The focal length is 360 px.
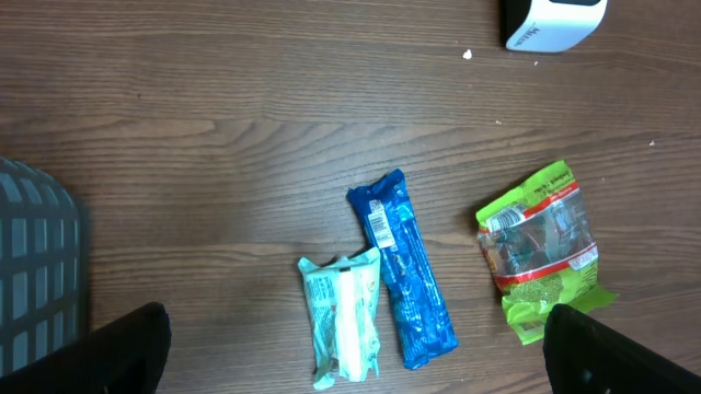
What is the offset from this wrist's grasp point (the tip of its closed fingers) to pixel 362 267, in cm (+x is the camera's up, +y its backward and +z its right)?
(-3.3, -24.5, 1.1)

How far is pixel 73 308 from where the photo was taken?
0.918ft

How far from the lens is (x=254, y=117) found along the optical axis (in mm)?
360

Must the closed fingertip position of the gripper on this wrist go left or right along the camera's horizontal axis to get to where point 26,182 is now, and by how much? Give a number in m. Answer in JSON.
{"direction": "left", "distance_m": 0.214}

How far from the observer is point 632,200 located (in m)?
0.441

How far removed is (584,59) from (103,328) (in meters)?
0.536

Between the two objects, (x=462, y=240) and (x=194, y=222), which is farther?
(x=462, y=240)

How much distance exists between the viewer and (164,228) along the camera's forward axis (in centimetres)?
34.0

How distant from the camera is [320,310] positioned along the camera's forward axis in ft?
1.106

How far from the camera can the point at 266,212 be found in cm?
35.8

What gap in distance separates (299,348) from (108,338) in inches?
12.19

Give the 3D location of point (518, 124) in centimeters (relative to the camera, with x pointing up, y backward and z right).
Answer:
(8.7, -41.6, 19.6)

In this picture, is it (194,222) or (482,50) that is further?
(482,50)

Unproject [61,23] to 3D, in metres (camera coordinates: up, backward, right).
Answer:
(0.164, -0.331, -0.273)

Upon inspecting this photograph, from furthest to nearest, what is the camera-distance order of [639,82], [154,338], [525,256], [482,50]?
[639,82], [482,50], [525,256], [154,338]

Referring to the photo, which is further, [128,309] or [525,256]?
[525,256]

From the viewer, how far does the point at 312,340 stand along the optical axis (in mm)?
360

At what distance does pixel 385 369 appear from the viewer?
37.4 centimetres

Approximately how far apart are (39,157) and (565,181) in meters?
0.532

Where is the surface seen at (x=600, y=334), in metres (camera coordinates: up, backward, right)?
(-0.028, -0.072, 0.051)

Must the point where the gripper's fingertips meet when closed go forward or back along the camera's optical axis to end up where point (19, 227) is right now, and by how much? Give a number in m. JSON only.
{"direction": "forward", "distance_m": 0.116}

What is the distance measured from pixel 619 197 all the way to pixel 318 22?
0.417m

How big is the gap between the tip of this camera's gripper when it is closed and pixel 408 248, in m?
0.261

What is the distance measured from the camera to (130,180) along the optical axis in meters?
0.336

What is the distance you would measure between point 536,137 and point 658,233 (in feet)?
0.686

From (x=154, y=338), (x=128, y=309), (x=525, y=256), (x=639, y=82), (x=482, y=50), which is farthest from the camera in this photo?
(x=639, y=82)

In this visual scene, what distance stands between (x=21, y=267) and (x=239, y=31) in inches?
10.74
